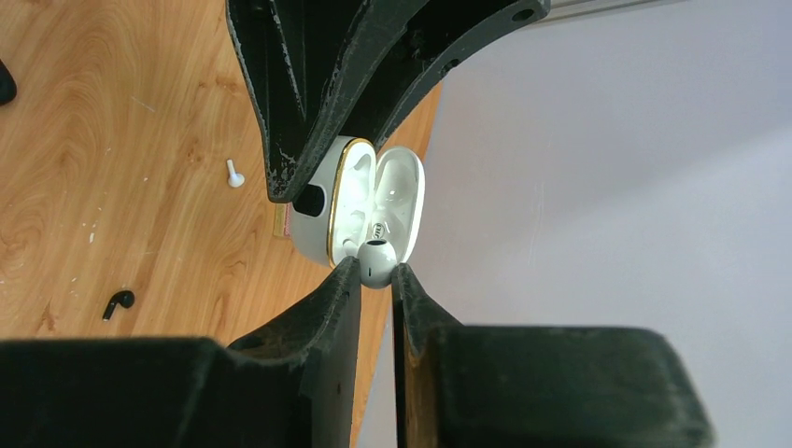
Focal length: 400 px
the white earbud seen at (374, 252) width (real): 13 millimetres
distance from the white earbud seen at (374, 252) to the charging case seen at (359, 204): 26 millimetres
